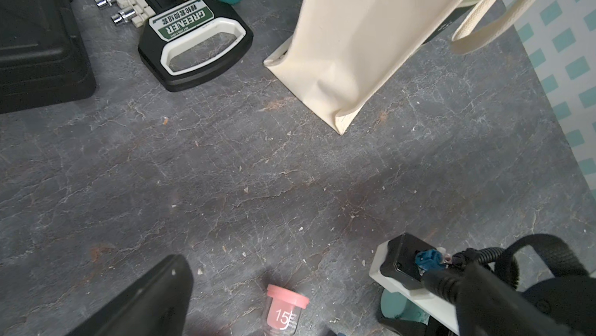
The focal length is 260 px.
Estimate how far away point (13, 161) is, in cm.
24.9
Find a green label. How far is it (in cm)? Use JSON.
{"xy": [189, 15], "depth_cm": 30.4}
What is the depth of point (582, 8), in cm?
48.2
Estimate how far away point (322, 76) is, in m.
0.305
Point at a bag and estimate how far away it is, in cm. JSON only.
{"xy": [364, 25], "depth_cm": 24.4}
